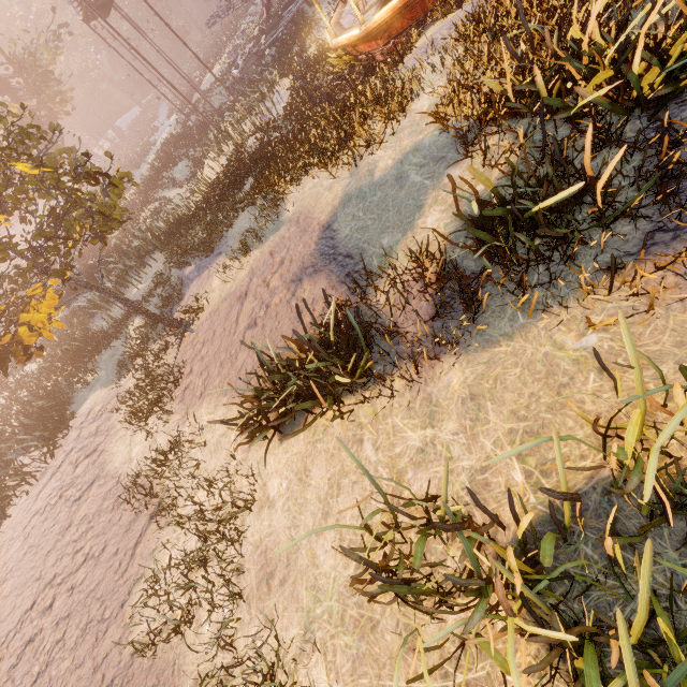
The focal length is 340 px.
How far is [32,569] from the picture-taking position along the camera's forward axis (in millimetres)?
7309

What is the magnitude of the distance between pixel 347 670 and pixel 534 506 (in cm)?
252

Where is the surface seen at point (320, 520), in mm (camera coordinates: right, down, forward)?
(-305, 2335, 4543)

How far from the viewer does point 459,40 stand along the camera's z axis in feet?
25.2

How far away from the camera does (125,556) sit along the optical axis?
637 cm

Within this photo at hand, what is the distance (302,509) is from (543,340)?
12.4ft

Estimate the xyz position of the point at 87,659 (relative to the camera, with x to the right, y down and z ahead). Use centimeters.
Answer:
(-394, 486, 529)

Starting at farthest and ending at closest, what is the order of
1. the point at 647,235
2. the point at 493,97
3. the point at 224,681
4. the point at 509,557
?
the point at 493,97 → the point at 224,681 → the point at 647,235 → the point at 509,557

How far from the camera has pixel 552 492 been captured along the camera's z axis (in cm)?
228

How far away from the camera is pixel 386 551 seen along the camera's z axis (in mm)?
3834

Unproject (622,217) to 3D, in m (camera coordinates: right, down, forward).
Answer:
(3.08, -1.39, 3.80)

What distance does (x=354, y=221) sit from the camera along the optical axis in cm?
710

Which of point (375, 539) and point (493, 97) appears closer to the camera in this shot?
point (375, 539)

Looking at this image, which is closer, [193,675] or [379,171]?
[193,675]

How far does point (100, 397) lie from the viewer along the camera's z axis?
10.9 meters

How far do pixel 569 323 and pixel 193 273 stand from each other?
11.5 metres

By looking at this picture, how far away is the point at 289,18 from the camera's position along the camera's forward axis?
2409 centimetres

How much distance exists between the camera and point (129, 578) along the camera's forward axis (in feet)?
19.6

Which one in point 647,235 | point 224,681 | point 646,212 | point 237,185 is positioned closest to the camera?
point 647,235

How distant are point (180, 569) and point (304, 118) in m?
18.2

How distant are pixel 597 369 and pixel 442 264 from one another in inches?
88.9

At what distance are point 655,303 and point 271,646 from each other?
213 inches

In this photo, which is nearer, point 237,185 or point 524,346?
point 524,346
